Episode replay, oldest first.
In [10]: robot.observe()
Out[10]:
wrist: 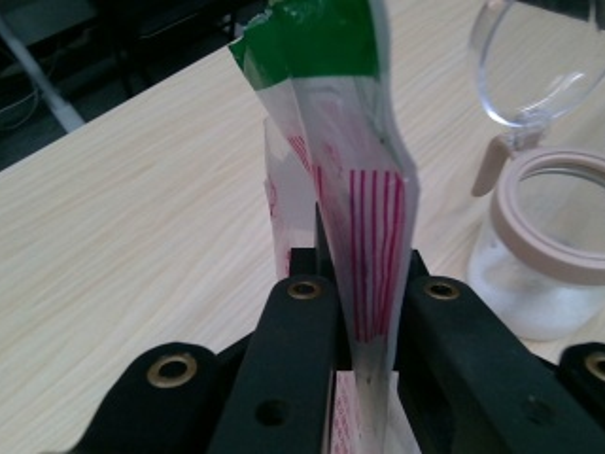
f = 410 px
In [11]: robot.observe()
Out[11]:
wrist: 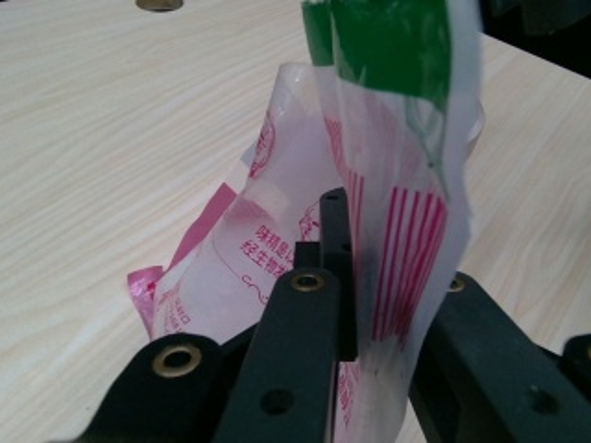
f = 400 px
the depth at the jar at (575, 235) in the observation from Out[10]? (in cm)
20.4 centimetres
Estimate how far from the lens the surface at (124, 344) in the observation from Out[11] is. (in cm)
20.5 centimetres
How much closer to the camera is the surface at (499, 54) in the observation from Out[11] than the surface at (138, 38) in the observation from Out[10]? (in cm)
60.3 centimetres
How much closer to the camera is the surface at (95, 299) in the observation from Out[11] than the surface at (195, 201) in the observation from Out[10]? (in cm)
14.1 centimetres
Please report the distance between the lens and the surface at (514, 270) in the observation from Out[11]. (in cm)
24.6 centimetres
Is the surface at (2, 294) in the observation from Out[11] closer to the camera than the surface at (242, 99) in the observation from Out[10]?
yes
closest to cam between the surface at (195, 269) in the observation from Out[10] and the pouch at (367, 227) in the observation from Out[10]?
the pouch at (367, 227) in the observation from Out[10]
